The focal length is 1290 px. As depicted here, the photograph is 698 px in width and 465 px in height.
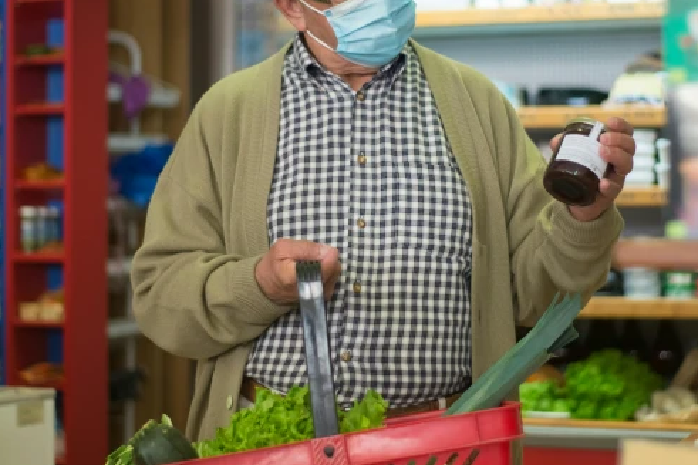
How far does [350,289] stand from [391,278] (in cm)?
8

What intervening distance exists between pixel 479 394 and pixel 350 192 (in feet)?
2.56

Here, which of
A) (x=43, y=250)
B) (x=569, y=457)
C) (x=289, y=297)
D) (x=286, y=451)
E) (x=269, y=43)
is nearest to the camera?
(x=286, y=451)

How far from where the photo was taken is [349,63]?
248 cm

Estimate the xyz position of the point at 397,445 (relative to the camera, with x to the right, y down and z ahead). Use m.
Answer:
(0.06, 0.24, 1.49)

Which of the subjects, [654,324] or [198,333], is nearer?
[198,333]

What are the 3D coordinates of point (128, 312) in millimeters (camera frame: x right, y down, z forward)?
(-1097, 396, 6520)

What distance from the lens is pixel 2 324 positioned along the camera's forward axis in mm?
5867

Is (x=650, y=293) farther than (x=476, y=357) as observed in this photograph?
Yes

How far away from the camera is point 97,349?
5.99 meters

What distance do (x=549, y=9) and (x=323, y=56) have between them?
2645 millimetres

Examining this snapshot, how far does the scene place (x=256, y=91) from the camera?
252 centimetres

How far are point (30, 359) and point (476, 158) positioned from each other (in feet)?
13.0

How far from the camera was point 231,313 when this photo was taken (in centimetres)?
230

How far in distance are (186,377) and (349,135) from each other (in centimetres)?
455

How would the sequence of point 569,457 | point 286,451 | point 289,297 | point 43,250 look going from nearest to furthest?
point 286,451 → point 289,297 → point 569,457 → point 43,250

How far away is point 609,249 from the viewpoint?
7.34 feet

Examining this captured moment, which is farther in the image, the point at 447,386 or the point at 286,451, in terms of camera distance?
the point at 447,386

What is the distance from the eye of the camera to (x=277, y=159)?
2.46 metres

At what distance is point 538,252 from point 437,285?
0.20 metres

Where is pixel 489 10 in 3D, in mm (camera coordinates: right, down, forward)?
(553, -872, 5049)

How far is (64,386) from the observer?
5.81 metres

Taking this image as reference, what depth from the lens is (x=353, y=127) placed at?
95.8 inches
